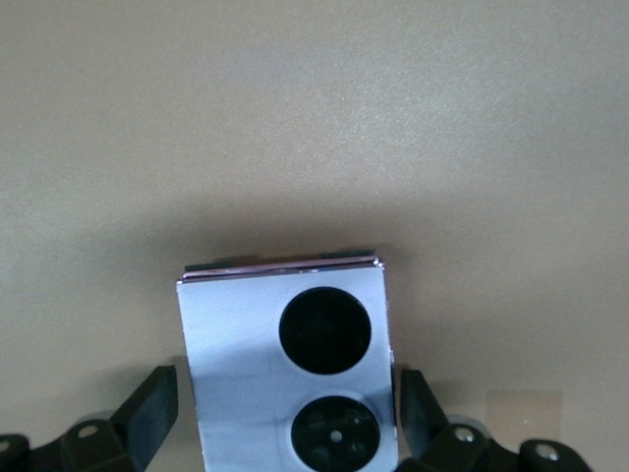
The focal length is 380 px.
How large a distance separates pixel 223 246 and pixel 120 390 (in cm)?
7.7

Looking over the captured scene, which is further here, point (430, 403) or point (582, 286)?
point (582, 286)

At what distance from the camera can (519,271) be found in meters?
0.145

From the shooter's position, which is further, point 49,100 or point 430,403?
point 49,100

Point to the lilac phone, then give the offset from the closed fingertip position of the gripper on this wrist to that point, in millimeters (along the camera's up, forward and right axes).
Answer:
(291,370), offset (12, -27, 2)

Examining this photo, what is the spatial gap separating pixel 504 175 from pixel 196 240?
0.119 m

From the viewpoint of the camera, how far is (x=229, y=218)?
0.146 meters

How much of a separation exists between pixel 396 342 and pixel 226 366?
0.066 meters

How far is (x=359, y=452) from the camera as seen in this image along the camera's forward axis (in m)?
0.137

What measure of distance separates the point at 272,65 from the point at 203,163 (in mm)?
44

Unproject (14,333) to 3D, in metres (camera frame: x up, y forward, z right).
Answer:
(-0.040, 0.156, -0.125)

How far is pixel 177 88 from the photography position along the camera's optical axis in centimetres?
14.1

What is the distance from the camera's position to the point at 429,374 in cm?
15.2

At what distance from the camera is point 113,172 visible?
14.5 cm

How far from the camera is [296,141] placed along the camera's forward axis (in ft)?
0.464

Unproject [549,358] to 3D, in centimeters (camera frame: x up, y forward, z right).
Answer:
(-4.8, 14.9, 9.2)

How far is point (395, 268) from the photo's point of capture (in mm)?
146
